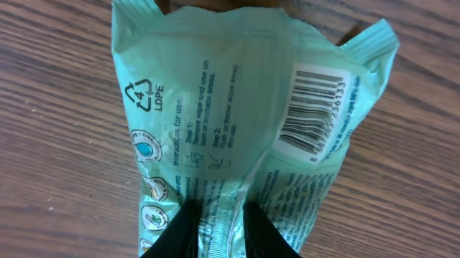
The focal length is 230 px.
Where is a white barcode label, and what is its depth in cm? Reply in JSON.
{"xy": [317, 101], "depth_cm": 7.6}
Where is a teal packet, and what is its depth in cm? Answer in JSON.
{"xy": [249, 97], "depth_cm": 7.5}
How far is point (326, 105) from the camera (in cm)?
7.6
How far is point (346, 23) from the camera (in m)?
0.075
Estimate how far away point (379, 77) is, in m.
0.077
